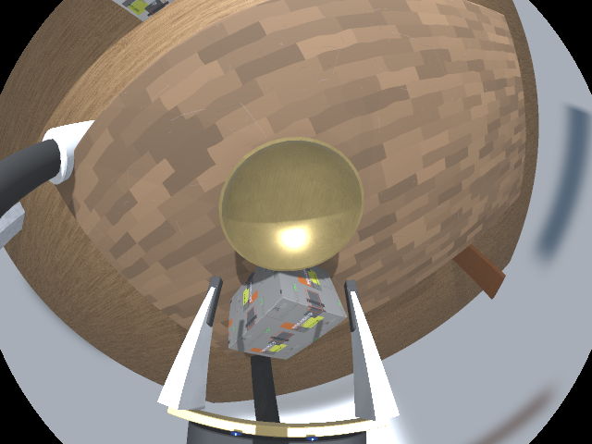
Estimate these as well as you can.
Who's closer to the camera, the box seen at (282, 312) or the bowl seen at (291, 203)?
the box
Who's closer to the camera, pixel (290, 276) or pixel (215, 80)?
pixel (215, 80)
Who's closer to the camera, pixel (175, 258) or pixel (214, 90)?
pixel (214, 90)
